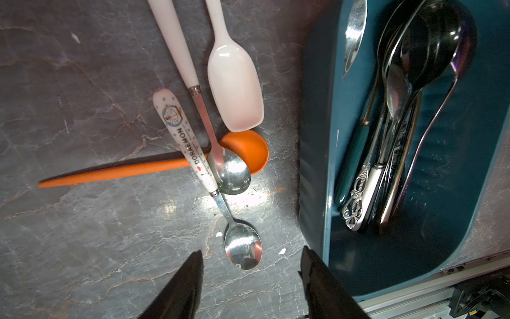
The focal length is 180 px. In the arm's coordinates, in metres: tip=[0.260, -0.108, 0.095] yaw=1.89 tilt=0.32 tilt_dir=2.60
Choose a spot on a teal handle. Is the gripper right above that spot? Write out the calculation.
Teal handle: pixel (358, 141)
Where the gripper would land: (232, 192)
Gap right in the picture ≈ 0.129 m
Gap up in the picture ≈ 0.042 m
Picture right, in the arm's axes = (cos(yaw), sin(yaw)) = (cos(1.89), sin(1.89)) = (-0.314, 0.949)
Picture up, in the arm's axes = (-sin(yaw), cos(yaw)) = (-0.949, -0.314)
Move = gap right · picture right + gap up · picture up = 0.129 · (-0.314, 0.949) + 0.042 · (-0.949, -0.314) = (-0.080, 0.109) m
Goal = tip + move = (0.260, -0.108) + (-0.080, 0.109) = (0.180, 0.001) m
Length of the move = √((-0.080)² + 0.109²) = 0.135 m
Lined up (within 0.02 m)? 0.135 ≥ 0.02, so no
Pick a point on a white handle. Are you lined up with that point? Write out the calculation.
White handle: pixel (169, 109)
Where the gripper would land: (232, 192)
Gap right in the picture ≈ -0.043 m
Gap up in the picture ≈ 0.073 m
Picture right, in the arm's axes = (cos(yaw), sin(yaw)) = (cos(1.89), sin(1.89)) = (-0.314, 0.949)
Picture up, in the arm's axes = (-sin(yaw), cos(yaw)) = (-0.949, -0.314)
Move = gap right · picture right + gap up · picture up = -0.043 · (-0.314, 0.949) + 0.073 · (-0.949, -0.314) = (-0.056, -0.064) m
Goal = tip + move = (0.260, -0.108) + (-0.056, -0.064) = (0.204, -0.172) m
Length of the move = √((-0.056)² + (-0.064)²) = 0.085 m
Lined up (within 0.02 m)? 0.085 ≥ 0.02, so no
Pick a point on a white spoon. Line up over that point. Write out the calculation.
White spoon: pixel (234, 83)
Where the gripper would land: (232, 192)
Gap right in the picture ≈ 0.004 m
Gap up in the picture ≈ 0.090 m
Picture right, in the arm's axes = (cos(yaw), sin(yaw)) = (cos(1.89), sin(1.89)) = (-0.314, 0.949)
Picture up, in the arm's axes = (-sin(yaw), cos(yaw)) = (-0.949, -0.314)
Move = gap right · picture right + gap up · picture up = 0.004 · (-0.314, 0.949) + 0.090 · (-0.949, -0.314) = (-0.087, -0.024) m
Goal = tip + move = (0.260, -0.108) + (-0.087, -0.024) = (0.173, -0.132) m
Length of the move = √((-0.087)² + (-0.024)²) = 0.090 m
Lined up before the move (within 0.02 m)? 0.090 ≥ 0.02, so no
